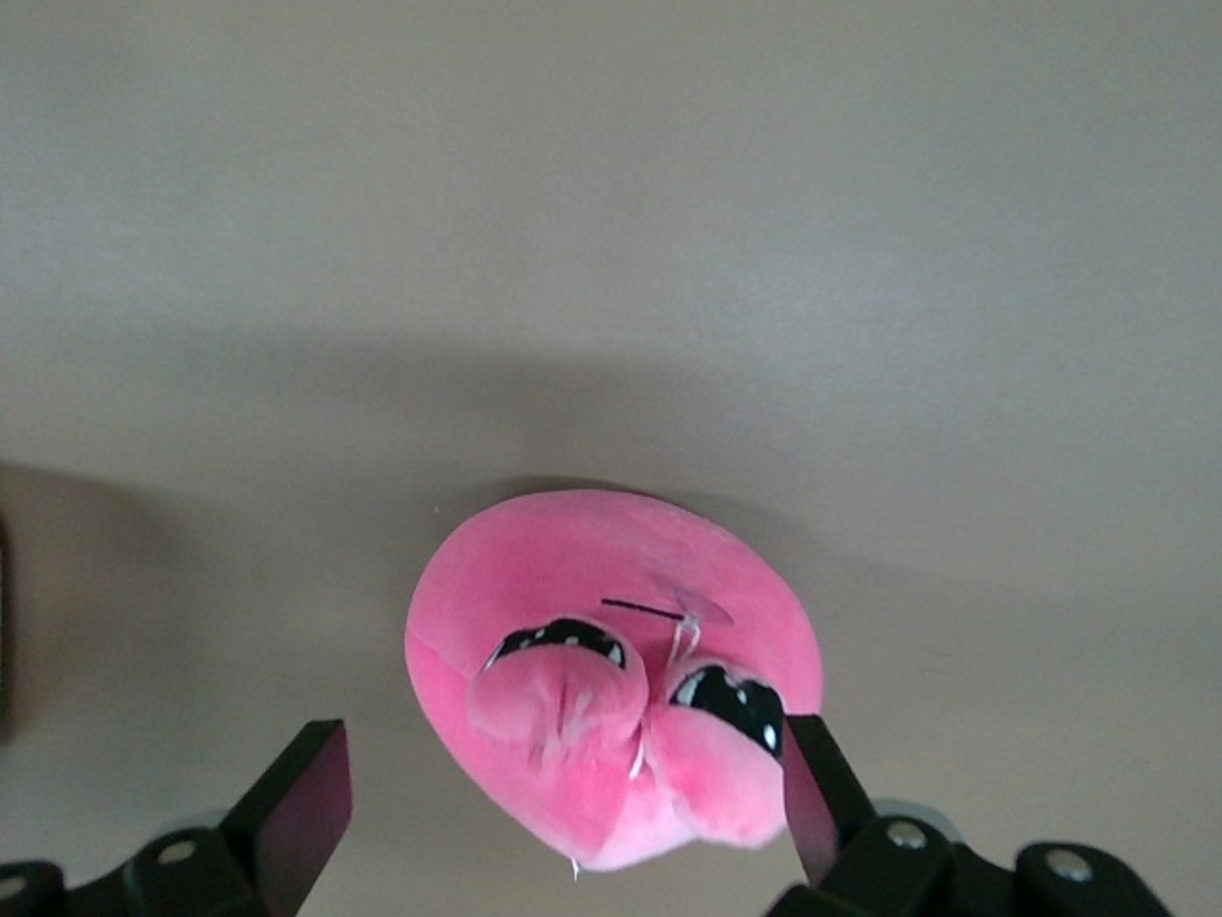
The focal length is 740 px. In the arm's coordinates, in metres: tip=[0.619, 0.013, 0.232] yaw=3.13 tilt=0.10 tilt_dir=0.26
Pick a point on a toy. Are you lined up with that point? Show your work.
Toy: pixel (613, 660)
Where the gripper would land: (617, 565)
Offset right in the image ≈ 0.003 m
Offset up in the image ≈ -0.018 m
Image right, in the arm's axes = (cos(yaw), sin(yaw)) = (cos(3.13), sin(3.13)) = (-1.000, 0.012)
Image up, in the arm's axes = (-sin(yaw), cos(yaw)) = (-0.012, -1.000)
Move = offset right · image right + offset up · image up = 0.003 · (-1.000, 0.012) + (-0.018) · (-0.012, -1.000) = (-0.003, 0.018) m
New position = tip + move = (0.619, 0.013) + (-0.003, 0.018) = (0.616, 0.031) m
Length of the move = √((-0.003)² + 0.018²) = 0.018 m
Lined up (within 0.02 m)? 0.018 < 0.02, so yes
